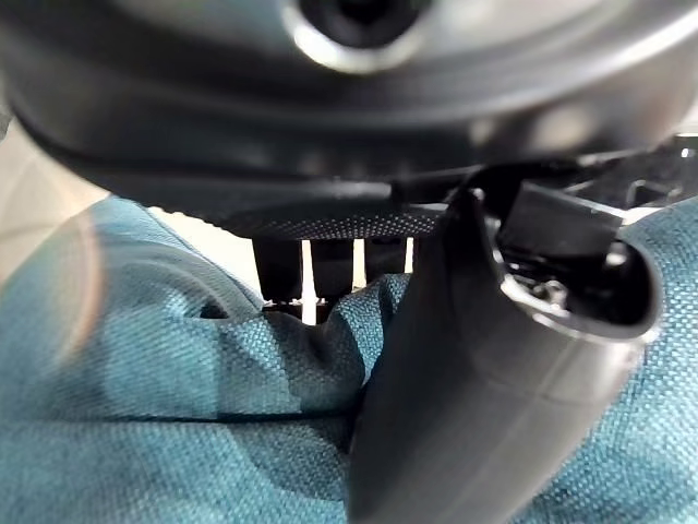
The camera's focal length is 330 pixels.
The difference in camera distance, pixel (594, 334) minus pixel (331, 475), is -27 millimeters.
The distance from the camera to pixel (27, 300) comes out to 110 millimeters.
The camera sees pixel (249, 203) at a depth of 72 millimeters.
